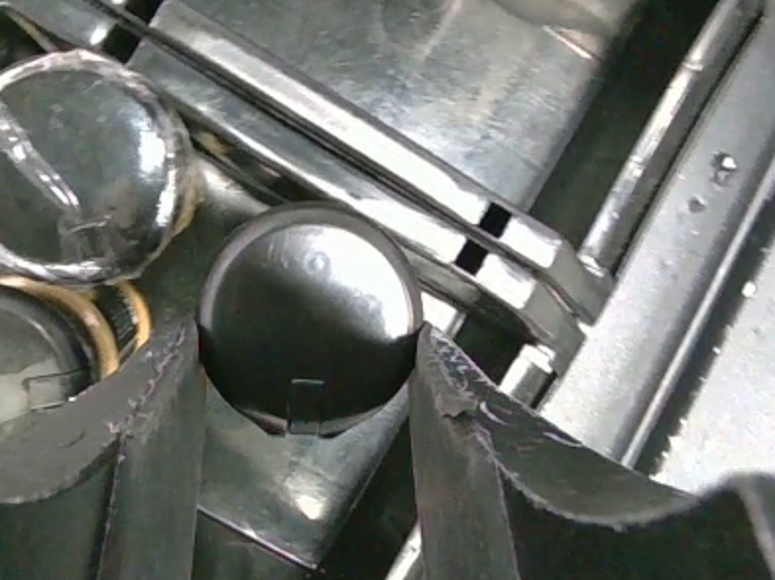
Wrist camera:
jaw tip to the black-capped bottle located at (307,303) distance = 0.02 m
